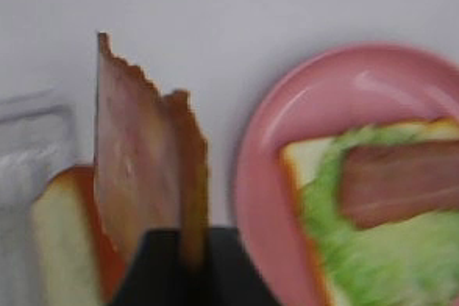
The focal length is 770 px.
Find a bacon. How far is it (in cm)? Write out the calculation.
Position in the image: (400, 181)
Edges: (425, 141), (430, 209)
Size in pixels = sqrt((430 - 425)^2 + (209 - 141)^2) = 68 px
Real size ≈ 4.3 cm
Depth = focal length * real size / size in pixels = 770 * 4.3 / 68 = 48.7 cm
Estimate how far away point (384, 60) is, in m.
0.51
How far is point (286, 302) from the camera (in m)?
0.46
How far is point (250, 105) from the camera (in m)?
0.51
